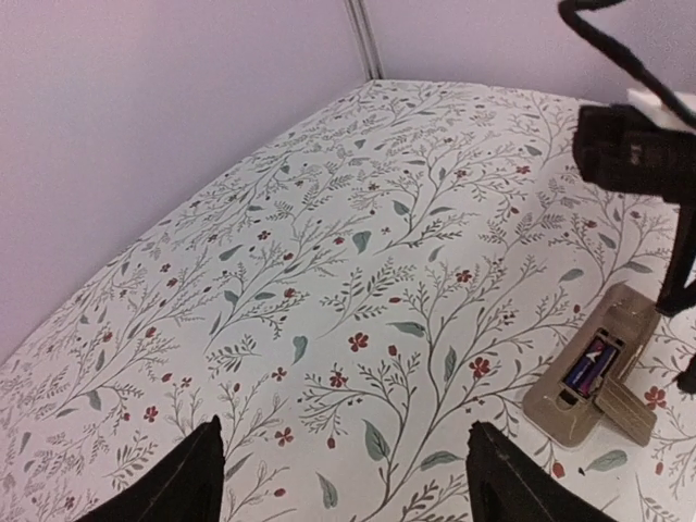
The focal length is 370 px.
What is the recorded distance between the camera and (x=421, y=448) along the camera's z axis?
0.210 meters

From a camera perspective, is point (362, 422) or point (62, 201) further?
point (62, 201)

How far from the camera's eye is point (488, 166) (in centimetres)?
41.1

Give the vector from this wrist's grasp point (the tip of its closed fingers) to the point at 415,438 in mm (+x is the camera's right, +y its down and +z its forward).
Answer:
(46, 66, 123)

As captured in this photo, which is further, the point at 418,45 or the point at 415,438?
the point at 418,45

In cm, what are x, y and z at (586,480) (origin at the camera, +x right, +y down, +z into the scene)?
(14.3, 13.3, 16.0)

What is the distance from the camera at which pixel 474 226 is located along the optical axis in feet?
1.132

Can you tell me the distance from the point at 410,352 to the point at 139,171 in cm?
49.1

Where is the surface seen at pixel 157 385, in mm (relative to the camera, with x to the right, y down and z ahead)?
(-175, 121, 303)

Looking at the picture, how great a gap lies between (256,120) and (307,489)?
0.606 meters

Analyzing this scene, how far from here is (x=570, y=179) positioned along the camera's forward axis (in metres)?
0.355

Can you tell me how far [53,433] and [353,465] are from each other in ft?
1.086

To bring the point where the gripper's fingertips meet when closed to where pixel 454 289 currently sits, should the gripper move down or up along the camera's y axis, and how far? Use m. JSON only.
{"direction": "up", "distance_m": 0.024}

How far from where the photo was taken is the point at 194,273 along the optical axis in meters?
0.416

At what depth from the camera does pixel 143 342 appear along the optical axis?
0.352 metres

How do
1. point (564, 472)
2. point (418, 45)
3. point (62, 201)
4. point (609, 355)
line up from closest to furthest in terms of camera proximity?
point (564, 472) → point (609, 355) → point (62, 201) → point (418, 45)

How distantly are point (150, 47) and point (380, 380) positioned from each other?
55.9 centimetres

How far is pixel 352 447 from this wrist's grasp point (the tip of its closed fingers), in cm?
14.9

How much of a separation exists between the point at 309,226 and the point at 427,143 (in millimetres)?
210

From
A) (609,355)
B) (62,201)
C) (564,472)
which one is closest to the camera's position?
(564,472)

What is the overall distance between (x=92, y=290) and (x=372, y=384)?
17.40 inches

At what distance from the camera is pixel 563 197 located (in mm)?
339

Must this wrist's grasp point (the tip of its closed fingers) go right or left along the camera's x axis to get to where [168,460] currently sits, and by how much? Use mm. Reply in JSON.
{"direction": "left", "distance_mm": 41}

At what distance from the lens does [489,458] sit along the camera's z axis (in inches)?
3.01

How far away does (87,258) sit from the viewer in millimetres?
485

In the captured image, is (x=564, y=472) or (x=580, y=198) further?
(x=580, y=198)

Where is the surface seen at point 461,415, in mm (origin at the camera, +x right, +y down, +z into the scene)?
(76, 104, 218)
